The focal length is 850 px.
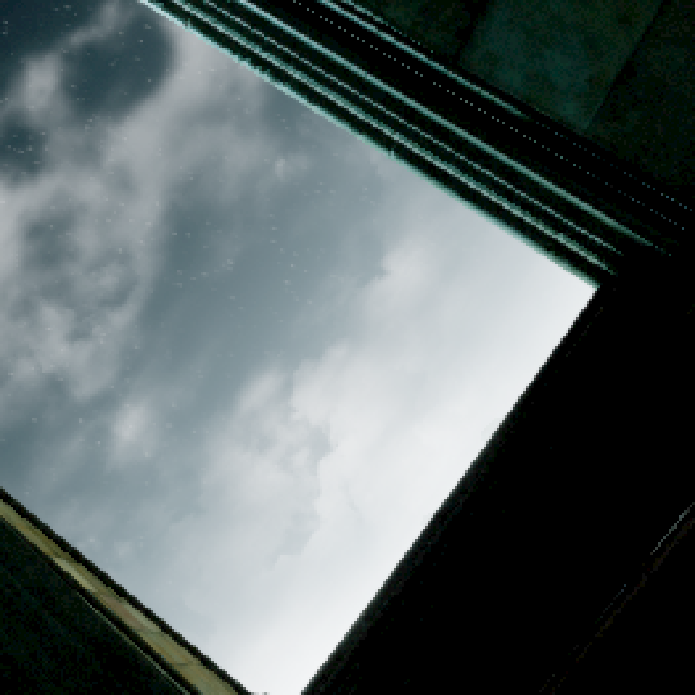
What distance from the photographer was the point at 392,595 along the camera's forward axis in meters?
2.95

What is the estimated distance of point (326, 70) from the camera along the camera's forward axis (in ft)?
9.70

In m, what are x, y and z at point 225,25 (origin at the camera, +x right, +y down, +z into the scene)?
(-0.46, -1.20, 3.12)

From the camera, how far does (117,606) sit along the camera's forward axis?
670 cm

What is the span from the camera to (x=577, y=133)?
2.27 m

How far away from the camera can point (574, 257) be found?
110 inches

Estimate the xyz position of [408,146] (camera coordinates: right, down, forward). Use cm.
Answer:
(20, -69, 295)

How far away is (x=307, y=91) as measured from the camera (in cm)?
308

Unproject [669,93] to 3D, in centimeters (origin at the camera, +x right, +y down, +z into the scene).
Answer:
(77, -61, 211)

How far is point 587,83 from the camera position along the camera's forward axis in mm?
2189

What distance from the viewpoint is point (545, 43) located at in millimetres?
2211

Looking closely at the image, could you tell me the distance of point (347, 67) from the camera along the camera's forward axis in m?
2.92
